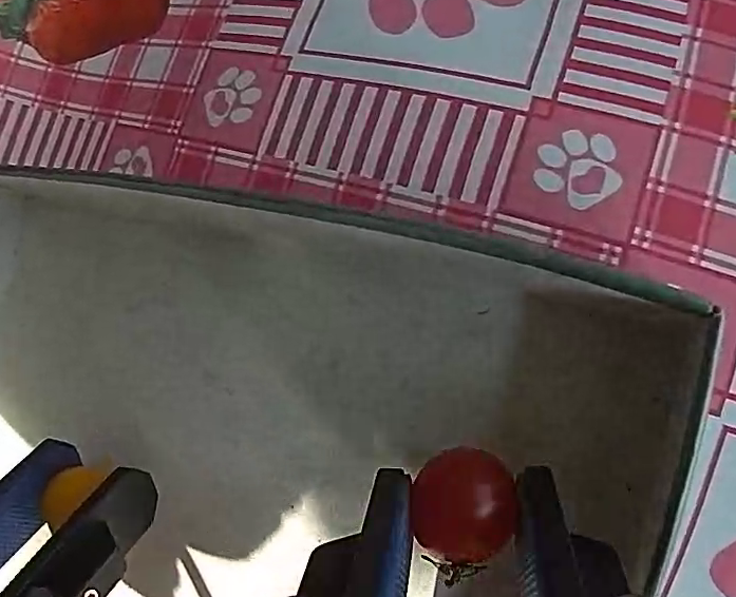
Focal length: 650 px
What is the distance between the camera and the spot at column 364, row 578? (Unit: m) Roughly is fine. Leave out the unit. 0.08
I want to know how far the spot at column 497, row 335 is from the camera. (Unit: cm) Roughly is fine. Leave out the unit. 14
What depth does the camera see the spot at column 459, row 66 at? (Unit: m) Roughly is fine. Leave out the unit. 0.15
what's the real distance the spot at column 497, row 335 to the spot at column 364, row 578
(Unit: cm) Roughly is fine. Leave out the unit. 7
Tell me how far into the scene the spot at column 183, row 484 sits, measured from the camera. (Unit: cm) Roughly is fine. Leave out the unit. 16
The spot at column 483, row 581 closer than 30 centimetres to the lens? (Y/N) Y
